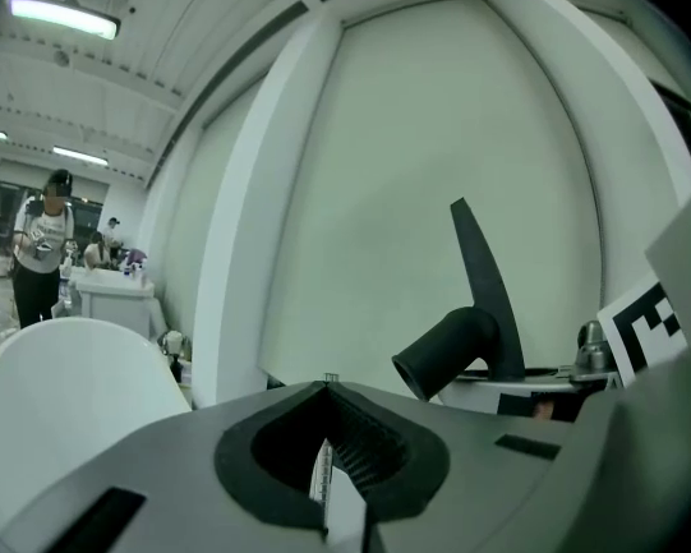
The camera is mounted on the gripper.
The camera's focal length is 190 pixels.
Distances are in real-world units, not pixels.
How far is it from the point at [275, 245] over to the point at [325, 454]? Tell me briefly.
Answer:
~0.555 m
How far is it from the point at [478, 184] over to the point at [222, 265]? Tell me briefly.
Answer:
~0.658 m
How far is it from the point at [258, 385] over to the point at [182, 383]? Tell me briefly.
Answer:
~0.505 m
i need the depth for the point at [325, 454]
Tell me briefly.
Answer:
Close to 0.265 m.
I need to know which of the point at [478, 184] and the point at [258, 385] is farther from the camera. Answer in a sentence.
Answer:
The point at [258, 385] is deeper.
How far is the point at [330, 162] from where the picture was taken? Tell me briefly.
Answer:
About 0.573 m from the camera.
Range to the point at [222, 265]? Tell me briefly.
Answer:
Roughly 0.468 m.
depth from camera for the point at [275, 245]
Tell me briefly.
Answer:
Roughly 0.578 m.
